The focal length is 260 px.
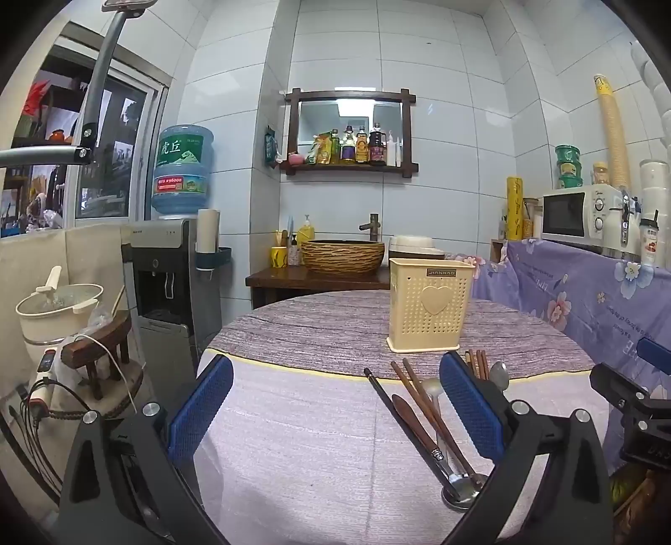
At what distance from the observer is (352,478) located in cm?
17.6

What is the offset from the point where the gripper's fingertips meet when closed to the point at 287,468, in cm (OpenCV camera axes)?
(-4.4, 13.4, 5.3)

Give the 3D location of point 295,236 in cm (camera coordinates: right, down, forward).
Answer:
(-21.7, -24.4, 136.6)

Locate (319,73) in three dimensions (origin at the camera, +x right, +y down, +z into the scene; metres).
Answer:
(-0.104, -1.316, 1.235)

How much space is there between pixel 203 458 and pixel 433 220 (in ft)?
4.806

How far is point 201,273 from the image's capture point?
0.928m

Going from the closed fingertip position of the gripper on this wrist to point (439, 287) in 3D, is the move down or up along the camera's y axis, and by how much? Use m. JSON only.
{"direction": "up", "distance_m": 0.025}

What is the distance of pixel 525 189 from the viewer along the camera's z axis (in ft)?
3.811

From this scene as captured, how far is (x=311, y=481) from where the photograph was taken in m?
0.171

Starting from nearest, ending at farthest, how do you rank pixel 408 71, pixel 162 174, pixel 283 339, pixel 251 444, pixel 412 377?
1. pixel 251 444
2. pixel 412 377
3. pixel 283 339
4. pixel 162 174
5. pixel 408 71

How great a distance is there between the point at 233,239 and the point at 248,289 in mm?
235

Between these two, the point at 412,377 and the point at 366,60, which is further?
the point at 366,60

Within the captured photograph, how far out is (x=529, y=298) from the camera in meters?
0.909

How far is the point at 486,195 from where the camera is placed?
130.0 cm

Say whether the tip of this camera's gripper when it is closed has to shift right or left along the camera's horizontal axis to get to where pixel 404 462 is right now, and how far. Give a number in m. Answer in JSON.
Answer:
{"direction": "right", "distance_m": 0.064}

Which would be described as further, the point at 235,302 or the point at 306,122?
the point at 306,122

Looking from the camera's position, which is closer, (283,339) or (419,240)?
(283,339)

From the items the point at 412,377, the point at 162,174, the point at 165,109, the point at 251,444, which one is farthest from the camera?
the point at 165,109

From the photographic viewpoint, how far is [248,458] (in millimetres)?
190

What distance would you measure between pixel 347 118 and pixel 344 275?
96.5 cm

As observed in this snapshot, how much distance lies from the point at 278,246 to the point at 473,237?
3.748 feet

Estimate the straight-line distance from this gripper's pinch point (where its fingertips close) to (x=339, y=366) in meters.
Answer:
0.264

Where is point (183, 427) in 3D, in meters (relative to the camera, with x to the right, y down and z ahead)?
(-0.048, 0.046, 0.061)

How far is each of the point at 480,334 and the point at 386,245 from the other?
3.274 ft

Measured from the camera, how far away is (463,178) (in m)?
1.298

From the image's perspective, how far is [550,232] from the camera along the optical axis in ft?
2.887

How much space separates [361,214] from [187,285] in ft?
3.172
